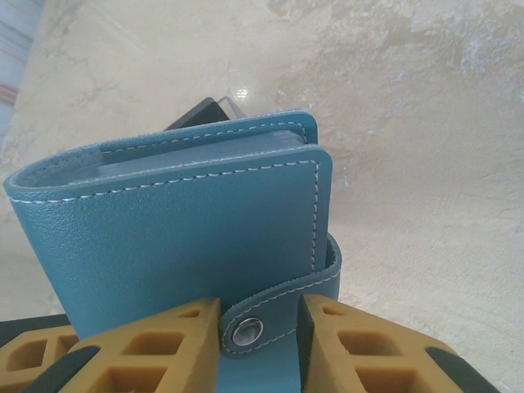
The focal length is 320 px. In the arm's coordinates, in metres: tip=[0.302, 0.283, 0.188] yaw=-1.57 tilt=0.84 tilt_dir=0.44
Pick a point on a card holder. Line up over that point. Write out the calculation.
Card holder: pixel (180, 228)
Going straight down, the gripper lands at: (262, 310)
Offset right in the picture ≈ -0.005 m
Offset up in the picture ≈ 0.019 m
Picture right, in the arm's axes = (cos(yaw), sin(yaw)) = (cos(-1.57), sin(-1.57)) = (0.001, -1.000)
Picture up, in the arm's axes = (-sin(yaw), cos(yaw)) = (1.000, 0.001)
Move = offset right * picture right + offset up * picture up = -0.005 * (0.001, -1.000) + 0.019 * (1.000, 0.001) = (0.019, 0.005) m
New position = tip + move = (0.302, 0.283) + (0.019, 0.005) = (0.321, 0.288) m
Length of the move = sqrt(0.019^2 + 0.005^2) = 0.01965 m
Lined up before the move (within 0.02 m)? 0.01965 < 0.02, so yes
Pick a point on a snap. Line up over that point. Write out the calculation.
Snap: pixel (244, 332)
Going straight down, the gripper lands at: (262, 310)
Offset right in the picture ≈ -0.003 m
Offset up in the picture ≈ -0.006 m
Picture right, in the arm's axes = (cos(yaw), sin(yaw)) = (cos(-1.57), sin(-1.57)) = (0.001, -1.000)
Picture up, in the arm's axes = (-sin(yaw), cos(yaw)) = (1.000, 0.001)
Move = offset right * picture right + offset up * picture up = -0.003 * (0.001, -1.000) + (-0.006) * (1.000, 0.001) = (-0.006, 0.003) m
New position = tip + move = (0.302, 0.283) + (-0.006, 0.003) = (0.296, 0.286) m
Length of the move = sqrt((-0.006)^2 + 0.003^2) = 0.007 m
Lined up before the move (within 0.02 m)? 0.007 < 0.02, so yes
